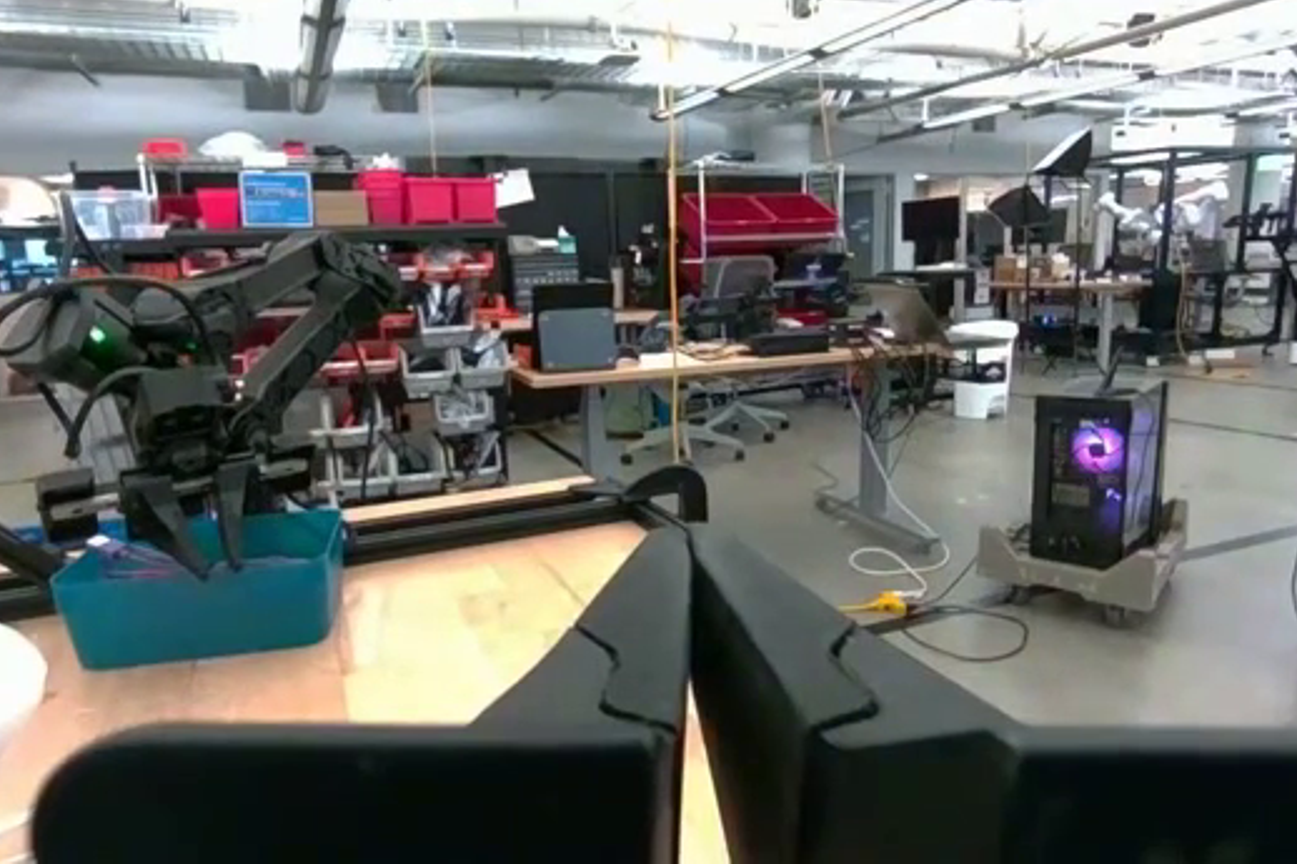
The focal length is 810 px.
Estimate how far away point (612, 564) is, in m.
0.720
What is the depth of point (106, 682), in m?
0.540
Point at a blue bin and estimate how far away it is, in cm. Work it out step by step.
Position in the image: (261, 609)
Edge pixels: (57, 606), (338, 571)
Size in the image = √((338 − 57)² + (606 − 571)²) = 283 px
Actual size ≈ 18.5 cm
Distance from the camera = focal length × actual size ÷ size in the image = 810 × 18.5 ÷ 283 = 53.0 cm
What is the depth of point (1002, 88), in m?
5.454
